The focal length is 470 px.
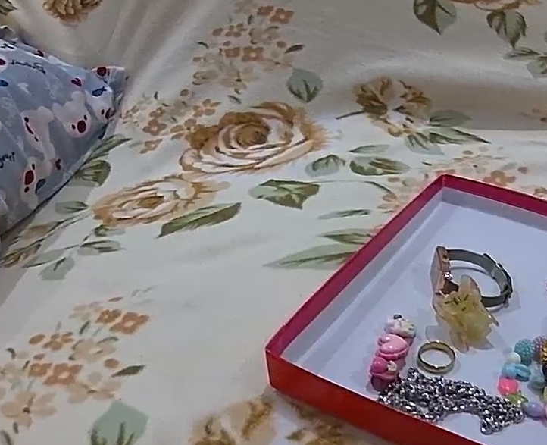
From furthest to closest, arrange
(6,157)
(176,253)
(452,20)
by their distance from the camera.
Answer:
(452,20) > (6,157) > (176,253)

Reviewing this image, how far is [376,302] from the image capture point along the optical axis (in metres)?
0.311

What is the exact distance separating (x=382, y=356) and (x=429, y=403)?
39 millimetres

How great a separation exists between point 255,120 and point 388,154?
18.0 centimetres

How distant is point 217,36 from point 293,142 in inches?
7.81

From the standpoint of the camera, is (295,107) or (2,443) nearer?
(2,443)

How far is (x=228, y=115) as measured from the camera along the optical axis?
0.625 m

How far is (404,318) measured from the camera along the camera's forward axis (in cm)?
28.4

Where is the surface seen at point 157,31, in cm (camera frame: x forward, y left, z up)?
(66.8, 17.8, 30.2)

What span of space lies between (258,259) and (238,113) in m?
0.288

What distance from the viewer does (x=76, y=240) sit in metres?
0.516

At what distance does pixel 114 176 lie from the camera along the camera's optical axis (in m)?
0.626

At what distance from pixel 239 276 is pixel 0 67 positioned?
0.473m

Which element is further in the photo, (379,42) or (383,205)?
(379,42)

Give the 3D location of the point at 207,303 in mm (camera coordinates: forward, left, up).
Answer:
(360, 52, -62)

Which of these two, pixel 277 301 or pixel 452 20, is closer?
pixel 277 301

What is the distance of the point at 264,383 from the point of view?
0.262 metres

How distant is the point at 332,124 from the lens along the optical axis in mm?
604

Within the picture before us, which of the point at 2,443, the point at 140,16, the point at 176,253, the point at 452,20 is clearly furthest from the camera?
the point at 140,16

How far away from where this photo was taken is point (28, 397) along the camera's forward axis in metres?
0.304

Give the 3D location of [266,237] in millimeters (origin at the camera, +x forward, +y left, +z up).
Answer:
(440, 7, -14)

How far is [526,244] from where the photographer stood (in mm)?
363

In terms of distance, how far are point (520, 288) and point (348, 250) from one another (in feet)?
0.458
